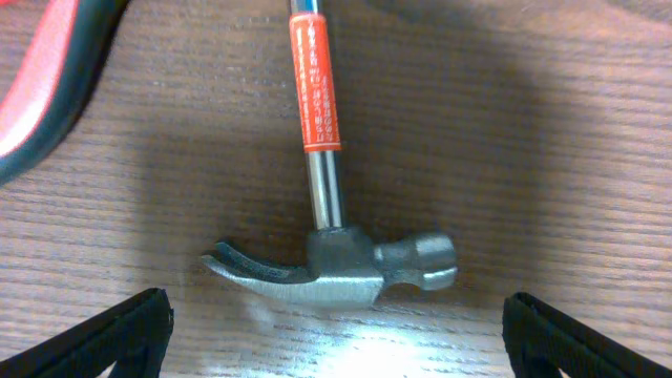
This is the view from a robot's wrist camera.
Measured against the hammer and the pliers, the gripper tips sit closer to the hammer.
